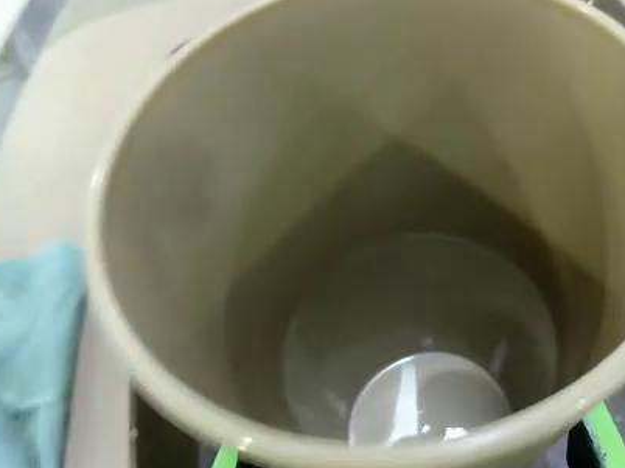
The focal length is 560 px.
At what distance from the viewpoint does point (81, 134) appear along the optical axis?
0.350 metres

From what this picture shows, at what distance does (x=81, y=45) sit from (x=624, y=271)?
1.456 feet

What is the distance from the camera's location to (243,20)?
11.3 centimetres

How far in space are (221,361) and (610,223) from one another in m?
0.090

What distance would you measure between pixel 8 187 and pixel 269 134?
0.284 metres

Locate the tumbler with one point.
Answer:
[409, 192]

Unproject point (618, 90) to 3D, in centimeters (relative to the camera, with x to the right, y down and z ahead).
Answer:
(5.6, -2.7, 9.2)

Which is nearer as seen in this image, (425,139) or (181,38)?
(425,139)

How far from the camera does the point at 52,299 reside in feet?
0.895

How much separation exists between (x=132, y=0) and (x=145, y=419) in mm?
2368

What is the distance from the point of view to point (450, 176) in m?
0.146

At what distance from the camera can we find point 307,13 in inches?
4.64

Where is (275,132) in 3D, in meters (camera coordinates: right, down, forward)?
(-0.009, -0.024, 0.132)

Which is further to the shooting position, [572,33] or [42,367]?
[42,367]

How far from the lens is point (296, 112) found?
0.131 metres

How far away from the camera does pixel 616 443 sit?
0.331 ft

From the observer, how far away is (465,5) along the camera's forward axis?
0.112m

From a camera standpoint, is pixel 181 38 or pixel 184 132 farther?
pixel 181 38
